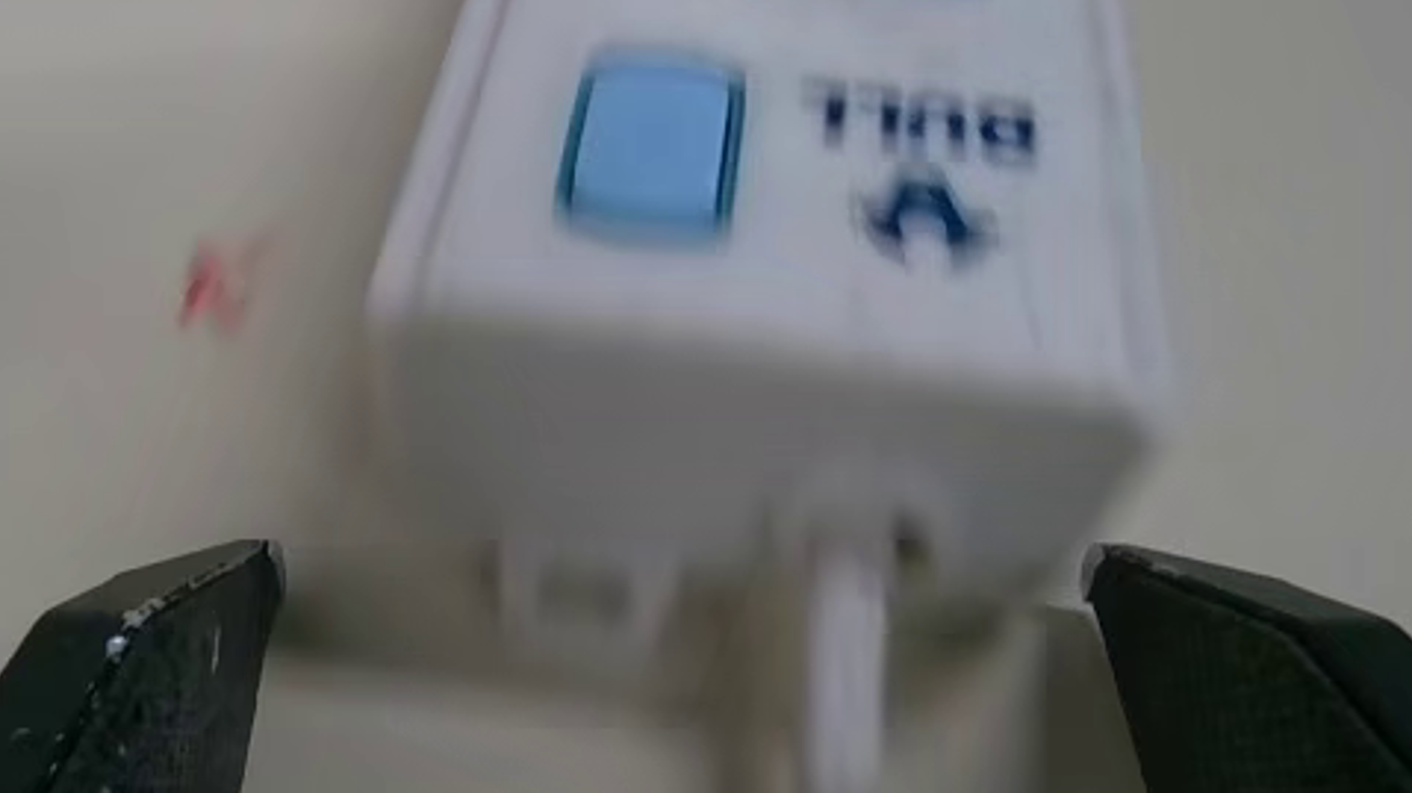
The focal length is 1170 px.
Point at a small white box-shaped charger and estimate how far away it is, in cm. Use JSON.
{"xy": [767, 249], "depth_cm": 8.1}
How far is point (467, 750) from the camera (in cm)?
9.7
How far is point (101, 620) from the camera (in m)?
0.072
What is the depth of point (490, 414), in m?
0.084
